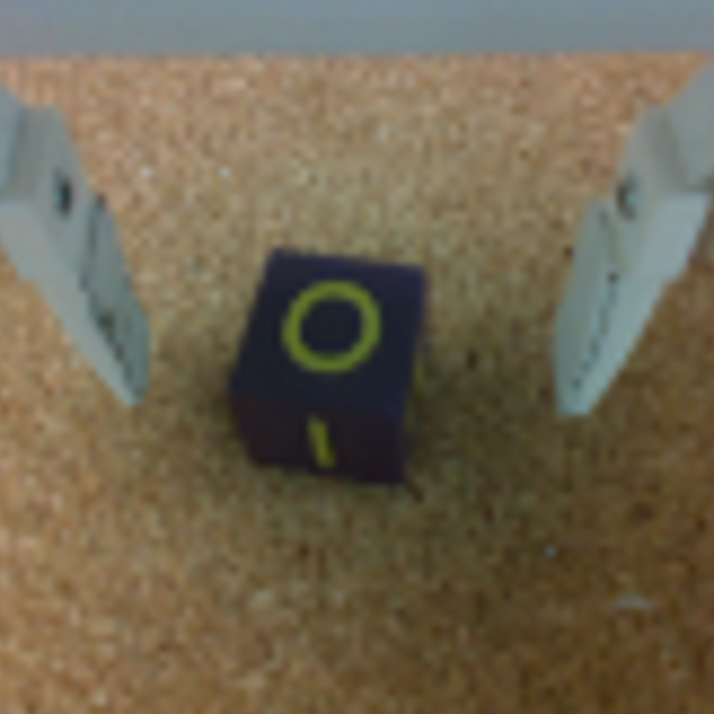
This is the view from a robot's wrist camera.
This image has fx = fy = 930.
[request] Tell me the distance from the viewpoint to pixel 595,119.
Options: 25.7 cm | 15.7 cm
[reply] 25.7 cm
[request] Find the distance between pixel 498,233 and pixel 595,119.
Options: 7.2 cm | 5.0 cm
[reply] 5.0 cm
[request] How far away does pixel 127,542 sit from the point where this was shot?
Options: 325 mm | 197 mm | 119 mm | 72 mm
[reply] 197 mm
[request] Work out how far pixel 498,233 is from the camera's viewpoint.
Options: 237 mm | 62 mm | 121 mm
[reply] 237 mm
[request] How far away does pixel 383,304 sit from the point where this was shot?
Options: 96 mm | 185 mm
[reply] 185 mm
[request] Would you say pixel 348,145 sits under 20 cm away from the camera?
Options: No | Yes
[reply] No
